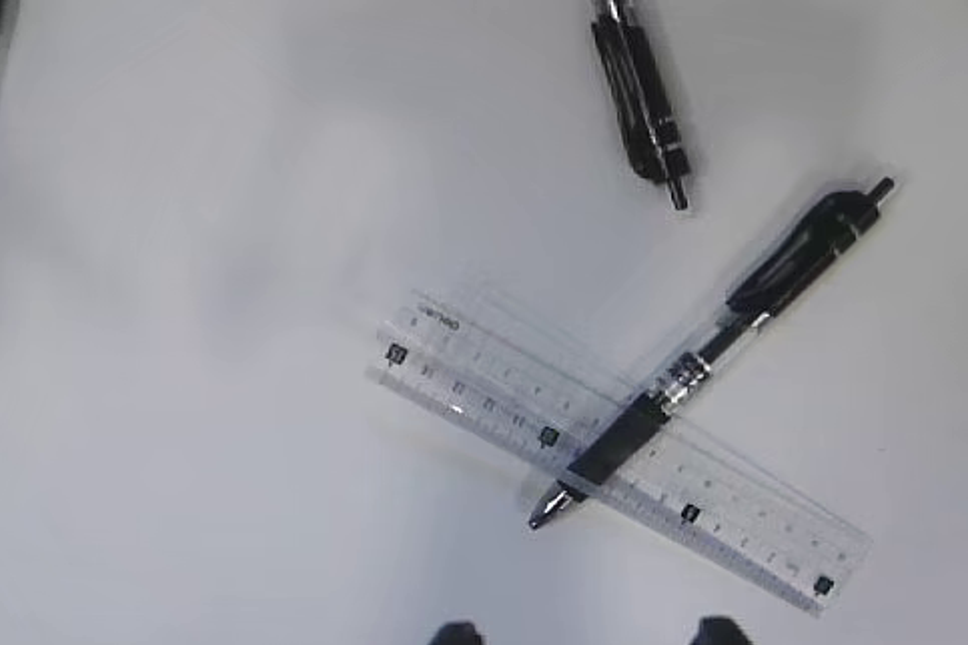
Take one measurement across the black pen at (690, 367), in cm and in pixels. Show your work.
True size ≈ 13.8 cm
Edges: (531, 527), (866, 193)
Size in pixels = √((866 - 531)² + (527 - 193)²) = 473 px
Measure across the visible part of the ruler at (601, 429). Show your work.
True size ≈ 16.2 cm
Edges: (393, 317), (857, 567)
Size in pixels = √((857 - 393)² + (567 - 317)²) = 527 px
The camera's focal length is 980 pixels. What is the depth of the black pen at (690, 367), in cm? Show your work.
Distance from the camera = focal length × true size / size in pixels = 980 × 13.8 / 473 = 28.6 cm
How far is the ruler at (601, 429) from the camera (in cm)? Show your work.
Distance from the camera = focal length × true size / size in pixels = 980 × 16.2 / 527 = 30.1 cm
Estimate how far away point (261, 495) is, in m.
0.305
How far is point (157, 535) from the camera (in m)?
0.307
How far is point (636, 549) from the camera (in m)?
0.307
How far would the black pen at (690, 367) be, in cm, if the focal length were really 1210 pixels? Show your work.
Distance from the camera = focal length × true size / size in pixels = 1210 × 13.8 / 473 = 35.3 cm
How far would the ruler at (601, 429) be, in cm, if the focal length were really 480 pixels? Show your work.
Distance from the camera = focal length × true size / size in pixels = 480 × 16.2 / 527 = 14.8 cm
